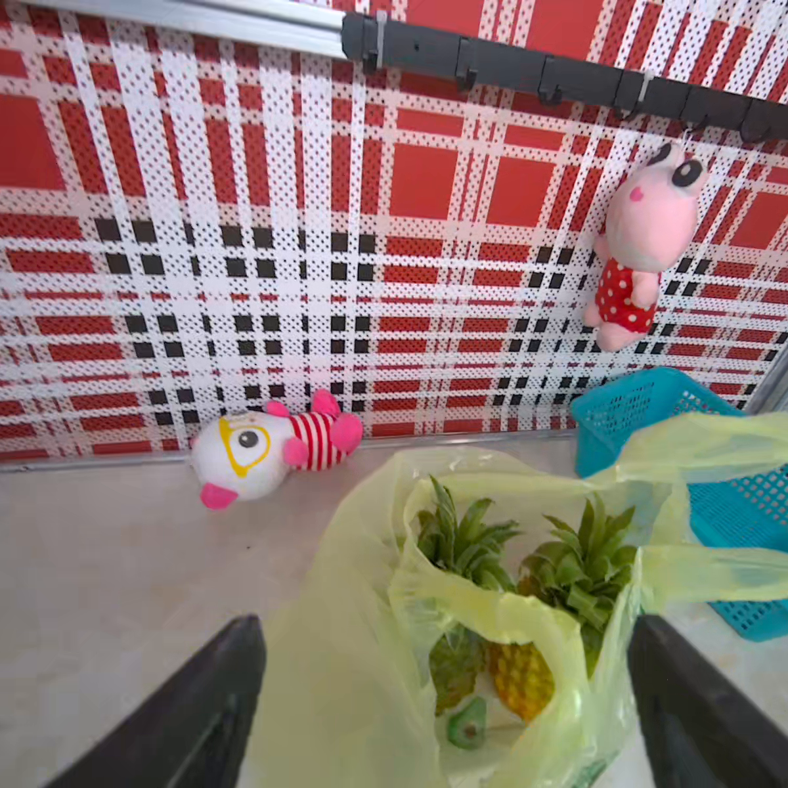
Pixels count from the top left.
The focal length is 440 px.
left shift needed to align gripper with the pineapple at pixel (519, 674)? No
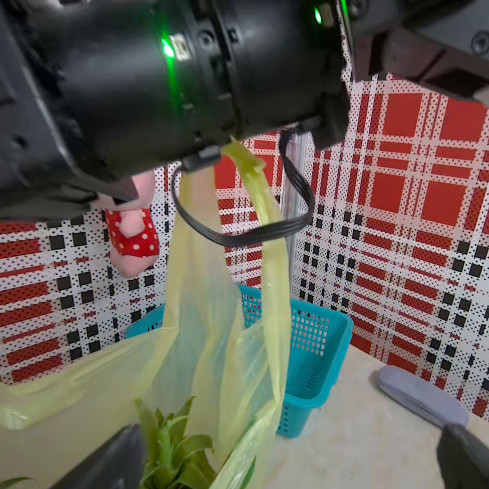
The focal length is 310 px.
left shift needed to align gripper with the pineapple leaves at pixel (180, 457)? Yes
